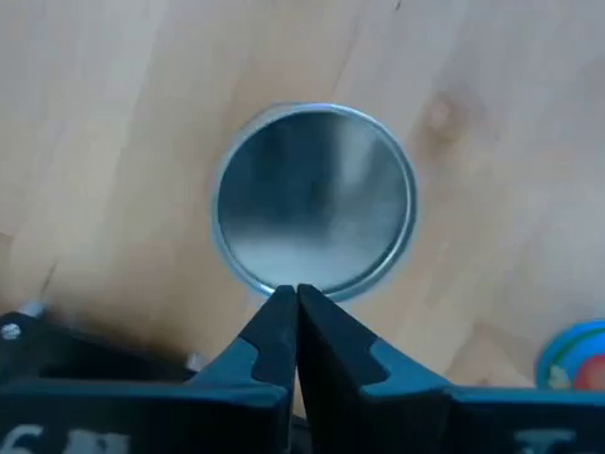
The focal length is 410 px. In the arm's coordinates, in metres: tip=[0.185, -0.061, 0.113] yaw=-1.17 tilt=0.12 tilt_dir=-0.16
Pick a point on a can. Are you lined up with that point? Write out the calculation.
Can: pixel (314, 199)
Spot straight below the gripper: (276, 259)
Error right in the picture ≈ 0.012 m
Error up in the picture ≈ 0.021 m
Picture right, in the arm's axes = (cos(yaw), sin(yaw)) = (cos(-1.17), sin(-1.17)) = (0.390, -0.921)
Picture up, in the arm's axes = (-sin(yaw), cos(yaw)) = (0.921, 0.390)
Move = error right × picture right + error up × picture up = 0.012 × (0.390, -0.921) + 0.021 × (0.921, 0.390) = (0.024, -0.003) m
Goal = tip + move = (0.185, -0.061) + (0.024, -0.003) = (0.209, -0.064) m
Length of the move = √(0.024² + (-0.003)²) = 0.024 m
Lined up (within 0.02 m)? 0.024 ≥ 0.02, so no
